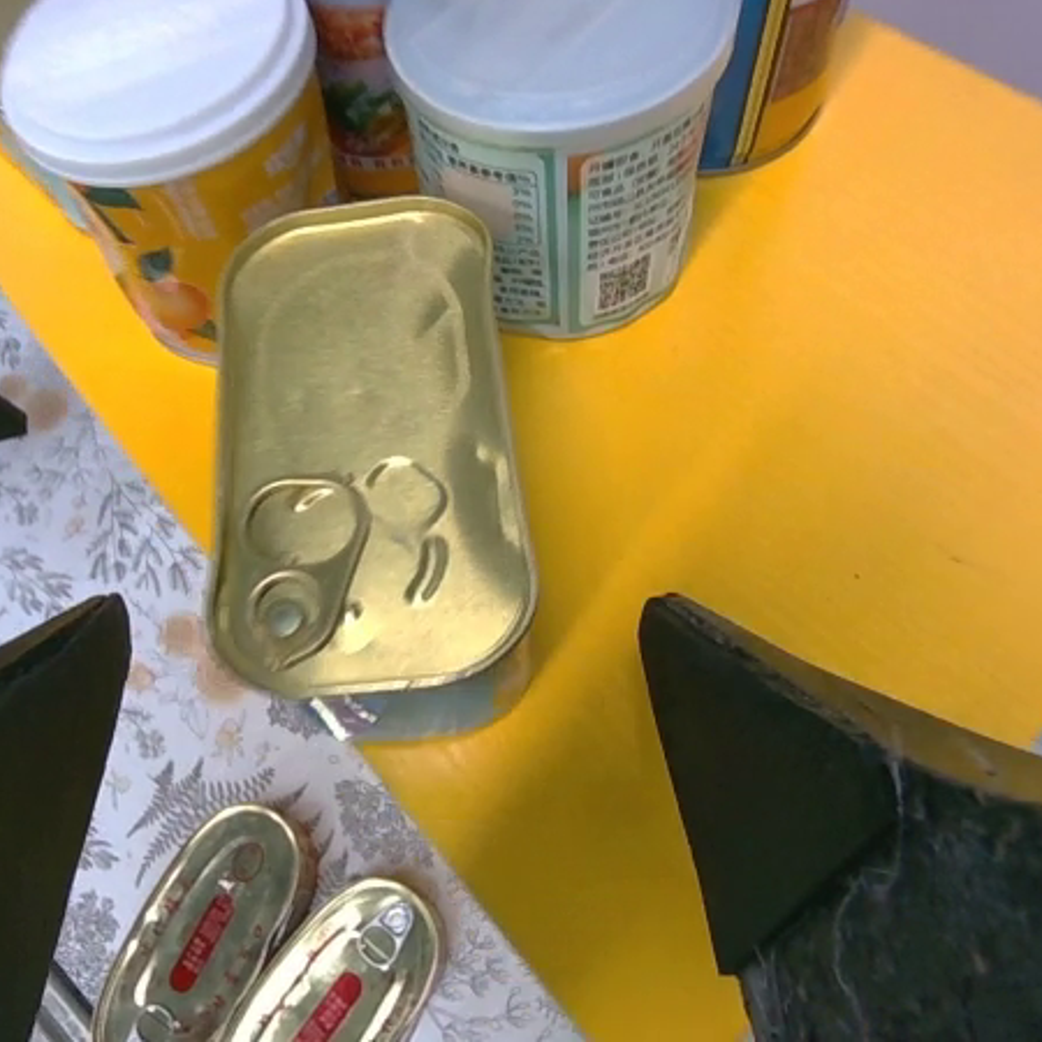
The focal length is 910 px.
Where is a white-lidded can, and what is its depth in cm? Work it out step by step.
Pixel: (559, 56)
Endpoints: (415, 134), (702, 134)
Size in pixels = 702 − 415 = 287 px
True size ≈ 5.6 cm
Distance = focal length × true size ÷ size in pixels = 910 × 5.6 ÷ 287 = 17.8 cm
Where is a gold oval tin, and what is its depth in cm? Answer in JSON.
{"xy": [353, 978], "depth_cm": 44.3}
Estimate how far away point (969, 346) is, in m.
0.205
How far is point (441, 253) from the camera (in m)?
0.176
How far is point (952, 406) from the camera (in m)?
0.199
